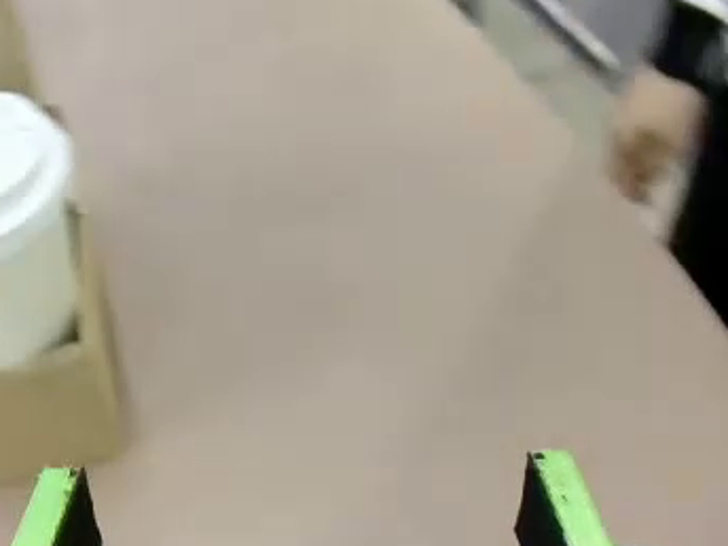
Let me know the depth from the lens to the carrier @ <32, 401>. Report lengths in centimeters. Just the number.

31.2

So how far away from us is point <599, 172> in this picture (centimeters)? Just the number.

53.5

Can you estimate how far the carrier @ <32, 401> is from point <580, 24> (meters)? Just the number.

2.283

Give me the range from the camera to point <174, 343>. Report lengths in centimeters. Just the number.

41.1

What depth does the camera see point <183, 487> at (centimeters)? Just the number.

35.6

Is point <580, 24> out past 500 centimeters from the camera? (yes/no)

No.

